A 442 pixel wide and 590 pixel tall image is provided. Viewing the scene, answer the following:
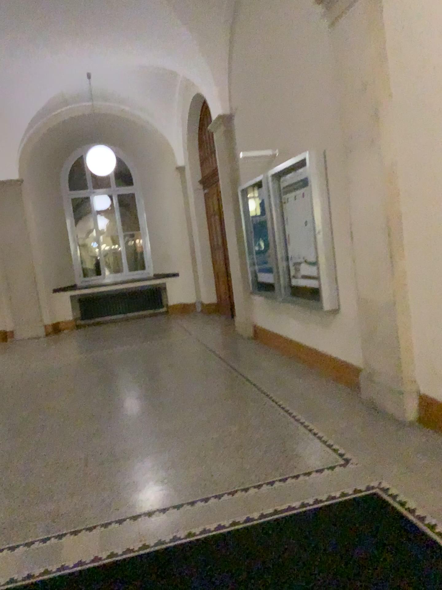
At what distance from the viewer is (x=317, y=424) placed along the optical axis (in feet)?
12.5

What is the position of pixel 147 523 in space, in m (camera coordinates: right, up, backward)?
(-0.40, -1.29, -2.69)

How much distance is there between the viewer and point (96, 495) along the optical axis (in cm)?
309

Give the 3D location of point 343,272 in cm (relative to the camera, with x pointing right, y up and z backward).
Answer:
(112, 15, -447)

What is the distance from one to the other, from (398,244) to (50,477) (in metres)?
2.95

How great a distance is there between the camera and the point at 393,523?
2406 mm

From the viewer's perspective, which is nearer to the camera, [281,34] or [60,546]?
[60,546]

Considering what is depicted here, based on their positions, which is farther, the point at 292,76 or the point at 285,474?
the point at 292,76

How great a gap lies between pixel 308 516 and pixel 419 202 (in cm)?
208

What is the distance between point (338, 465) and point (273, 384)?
1.91 m

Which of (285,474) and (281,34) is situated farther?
(281,34)

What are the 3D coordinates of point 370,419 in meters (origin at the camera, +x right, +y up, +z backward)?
(1.16, -1.01, -3.78)

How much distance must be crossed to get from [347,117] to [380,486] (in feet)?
8.56

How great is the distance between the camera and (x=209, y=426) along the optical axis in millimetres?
4059

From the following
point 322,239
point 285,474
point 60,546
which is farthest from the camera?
point 322,239

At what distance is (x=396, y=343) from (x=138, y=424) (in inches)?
89.2

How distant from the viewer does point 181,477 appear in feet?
10.5

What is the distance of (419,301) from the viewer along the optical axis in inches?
135

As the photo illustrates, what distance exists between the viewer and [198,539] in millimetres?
2482

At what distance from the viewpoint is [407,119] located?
10.6ft

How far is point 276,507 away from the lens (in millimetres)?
2701

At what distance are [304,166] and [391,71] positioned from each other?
1.45 meters

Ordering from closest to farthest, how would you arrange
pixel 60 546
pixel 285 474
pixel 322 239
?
pixel 60 546 < pixel 285 474 < pixel 322 239
